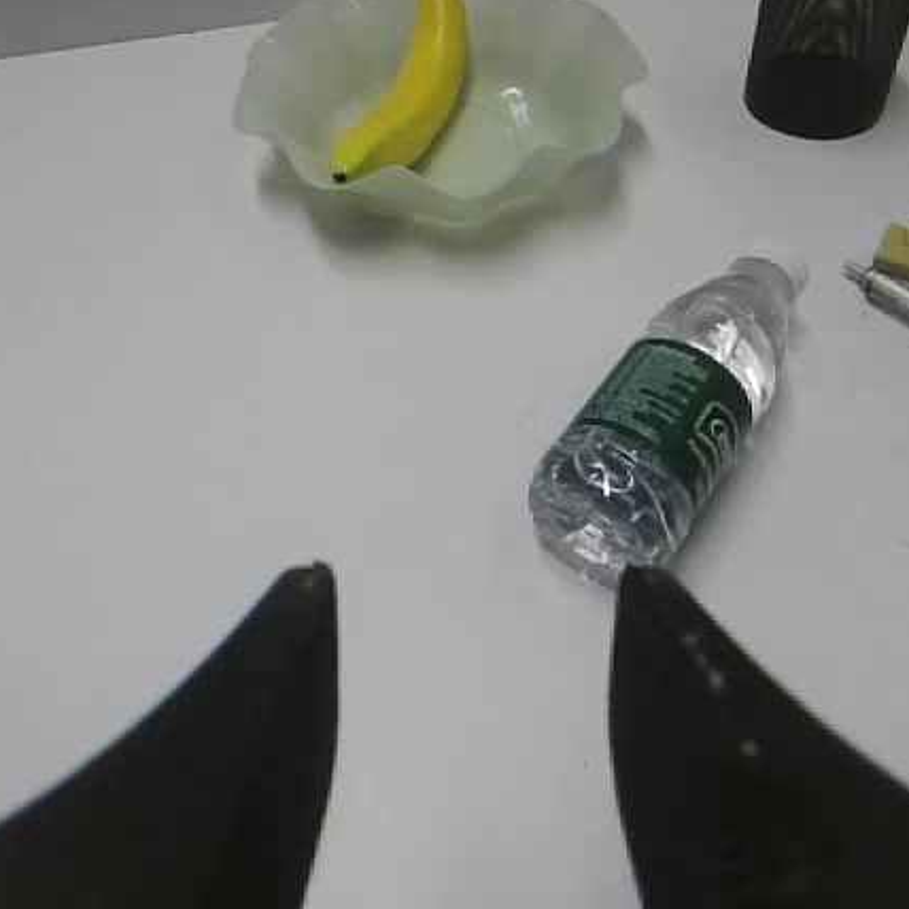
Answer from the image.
**Camera's view: is leftward or rightward the way to push the banana so it ends up touching the white cap near (784,255)?
(1) rightward
(2) leftward**
1

**Poking the banana so it drifts away from the white cap near (784,255): right or left side, as the camera sees it?
(1) left
(2) right**
2

**Suppose the bottle near (621,489) were placed in the banana's spot. Would it appear smaller in the camera image than it does now?
(1) yes
(2) no**
1

